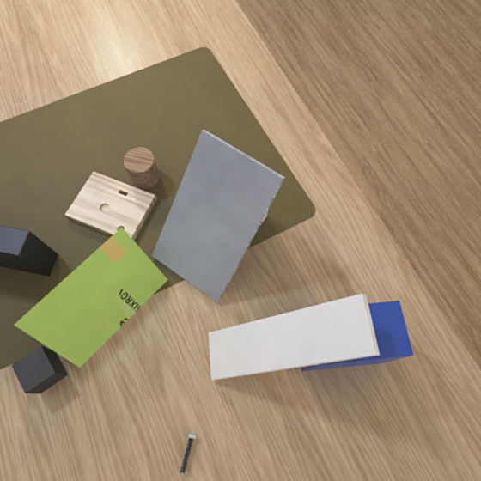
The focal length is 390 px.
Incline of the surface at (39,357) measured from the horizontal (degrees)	0 degrees
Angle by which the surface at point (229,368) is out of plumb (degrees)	49 degrees
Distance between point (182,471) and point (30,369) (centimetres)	16.9 cm
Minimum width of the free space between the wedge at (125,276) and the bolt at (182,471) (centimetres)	12.3 cm
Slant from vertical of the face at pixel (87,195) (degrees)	90 degrees
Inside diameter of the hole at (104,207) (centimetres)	1.1 cm
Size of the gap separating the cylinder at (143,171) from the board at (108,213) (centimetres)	0.5 cm
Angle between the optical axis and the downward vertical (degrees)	22 degrees
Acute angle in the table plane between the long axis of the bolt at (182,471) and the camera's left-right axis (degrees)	76 degrees
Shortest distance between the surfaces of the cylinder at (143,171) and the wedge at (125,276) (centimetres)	8.5 cm
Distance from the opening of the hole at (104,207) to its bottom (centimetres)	0.3 cm
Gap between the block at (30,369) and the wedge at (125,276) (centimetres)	0.6 cm
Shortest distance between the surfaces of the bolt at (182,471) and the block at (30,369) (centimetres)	13.3 cm
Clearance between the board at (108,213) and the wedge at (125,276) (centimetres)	1.6 cm
